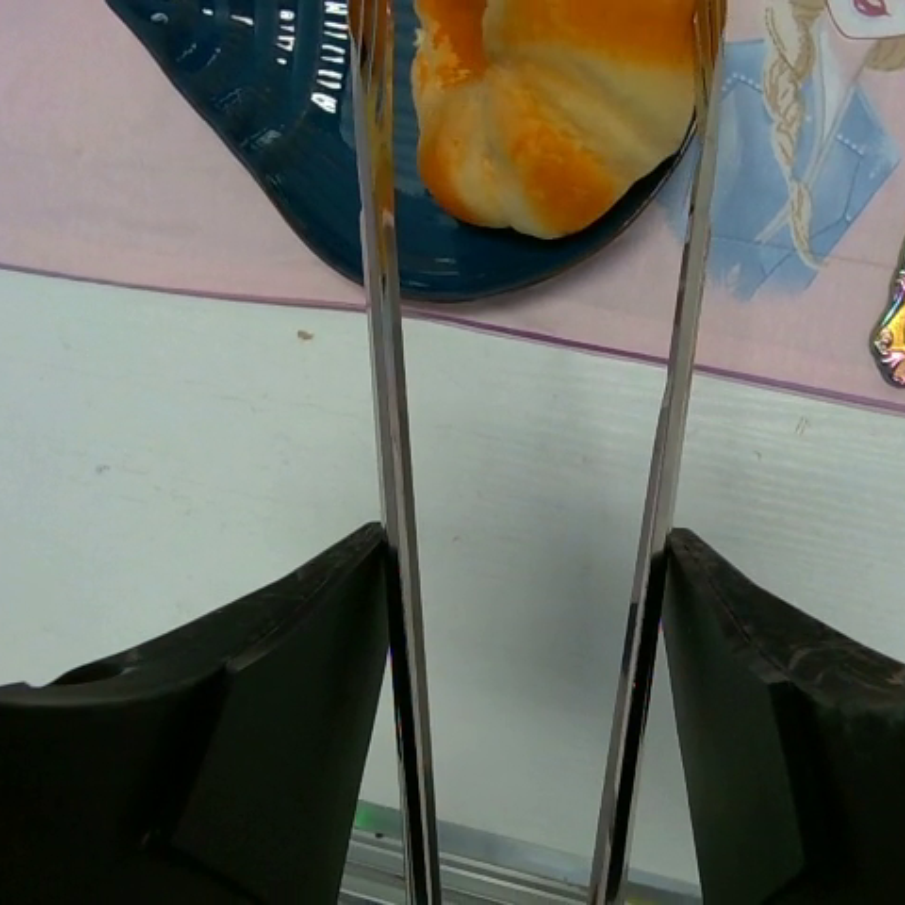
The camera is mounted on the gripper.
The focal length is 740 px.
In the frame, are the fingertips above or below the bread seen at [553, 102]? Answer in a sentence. The fingertips appear below the bread seen at [553, 102] in the frame.
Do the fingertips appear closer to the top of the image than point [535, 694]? Yes.
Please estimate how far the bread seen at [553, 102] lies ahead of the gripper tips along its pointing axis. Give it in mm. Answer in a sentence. Depth-wise, along the approach, the bread seen at [553, 102] lies in front of the fingers by 123 mm.
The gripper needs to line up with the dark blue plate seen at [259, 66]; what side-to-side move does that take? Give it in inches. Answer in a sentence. Compared with the fingertips, the dark blue plate seen at [259, 66] sits off to the side by 4.0 in left.
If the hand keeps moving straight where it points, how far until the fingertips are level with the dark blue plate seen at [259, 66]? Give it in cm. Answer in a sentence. Counting only the direction the gripper points, the dark blue plate seen at [259, 66] is ahead of the jaw tips by 19.3 cm.
